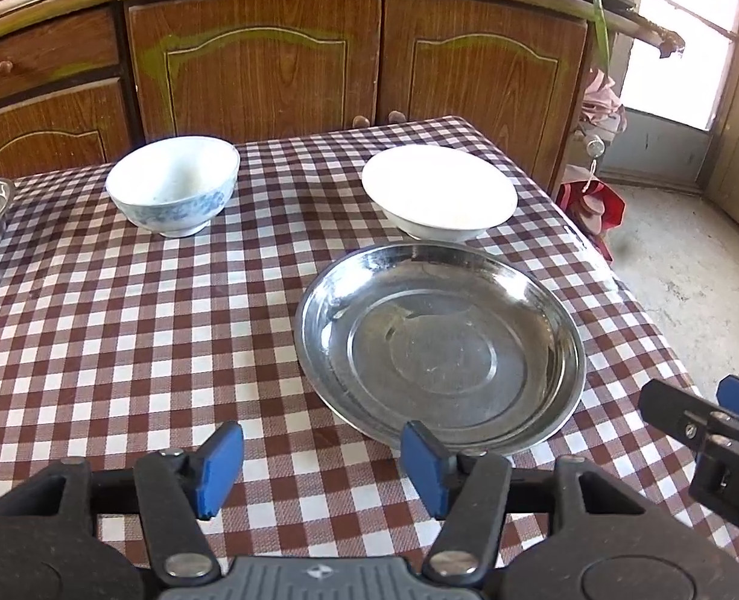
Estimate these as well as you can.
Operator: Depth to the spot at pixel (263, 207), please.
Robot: about 444 mm
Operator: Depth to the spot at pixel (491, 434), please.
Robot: about 273 mm
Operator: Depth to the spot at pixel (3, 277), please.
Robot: about 345 mm
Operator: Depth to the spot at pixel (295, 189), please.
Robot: about 471 mm
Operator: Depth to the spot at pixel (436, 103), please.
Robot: about 679 mm
